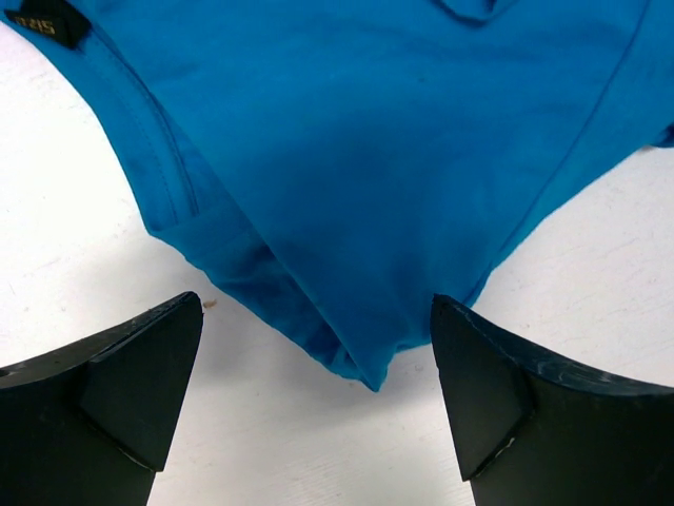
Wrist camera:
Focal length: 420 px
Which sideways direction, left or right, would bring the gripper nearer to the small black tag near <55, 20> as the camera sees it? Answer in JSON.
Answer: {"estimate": "left"}
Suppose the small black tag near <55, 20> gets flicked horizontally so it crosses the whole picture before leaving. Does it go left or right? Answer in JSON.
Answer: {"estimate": "right"}
